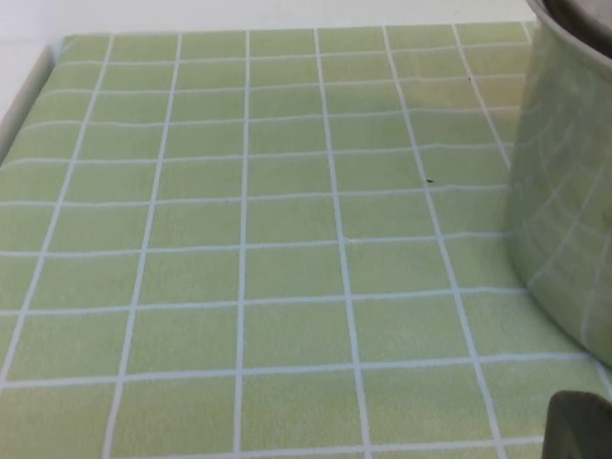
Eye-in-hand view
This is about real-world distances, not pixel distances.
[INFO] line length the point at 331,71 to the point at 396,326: 24.7 centimetres
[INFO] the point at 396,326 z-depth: 34.8 centimetres
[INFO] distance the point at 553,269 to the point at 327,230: 11.4 centimetres
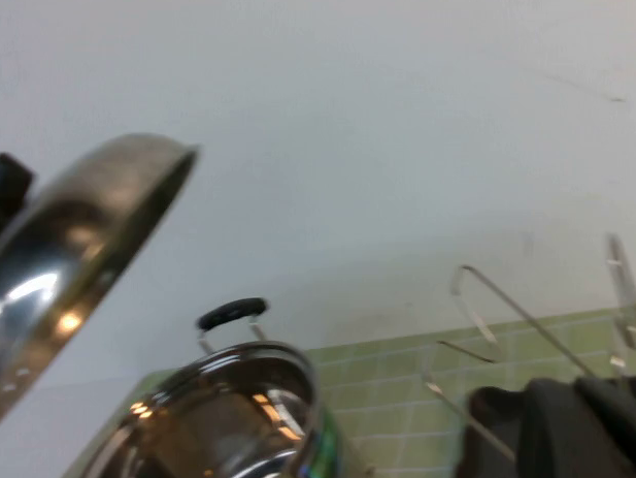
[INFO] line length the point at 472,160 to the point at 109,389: 63.1 centimetres
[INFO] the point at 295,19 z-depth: 52.9 centimetres
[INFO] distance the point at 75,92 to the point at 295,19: 25.7 centimetres
